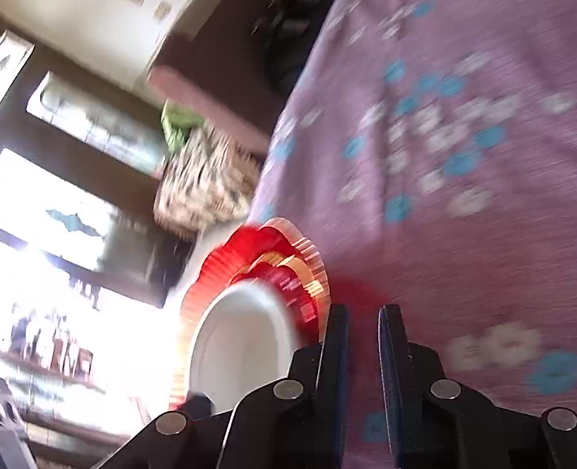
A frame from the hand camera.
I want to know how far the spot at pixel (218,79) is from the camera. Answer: 1.3m
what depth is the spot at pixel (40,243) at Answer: 2.5m
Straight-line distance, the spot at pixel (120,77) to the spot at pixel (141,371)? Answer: 2.5m
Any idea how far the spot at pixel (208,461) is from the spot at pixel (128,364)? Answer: 3.5m
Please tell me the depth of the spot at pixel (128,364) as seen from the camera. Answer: 3.0m
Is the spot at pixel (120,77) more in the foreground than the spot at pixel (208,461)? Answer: nope
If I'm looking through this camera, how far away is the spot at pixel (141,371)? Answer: 2.9m
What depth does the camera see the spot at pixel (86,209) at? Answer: 2.8m
